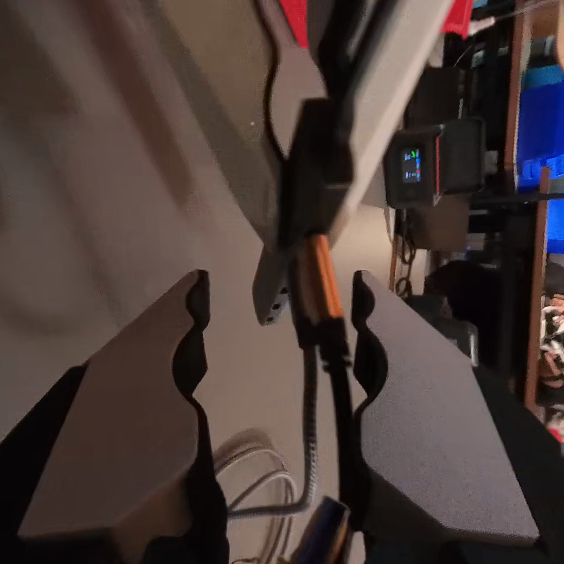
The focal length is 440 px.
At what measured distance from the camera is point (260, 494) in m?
0.270

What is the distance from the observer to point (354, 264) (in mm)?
401

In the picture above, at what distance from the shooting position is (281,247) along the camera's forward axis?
0.118 metres

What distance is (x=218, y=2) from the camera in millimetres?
88

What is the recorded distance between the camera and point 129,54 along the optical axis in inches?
7.08

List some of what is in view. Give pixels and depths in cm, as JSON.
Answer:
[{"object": "orange-collared plugs", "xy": [319, 288], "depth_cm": 10.3}, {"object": "grey hub", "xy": [274, 294], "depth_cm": 13.7}]

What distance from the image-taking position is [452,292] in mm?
1961

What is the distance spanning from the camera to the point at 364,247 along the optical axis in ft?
1.391

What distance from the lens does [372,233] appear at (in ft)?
1.449
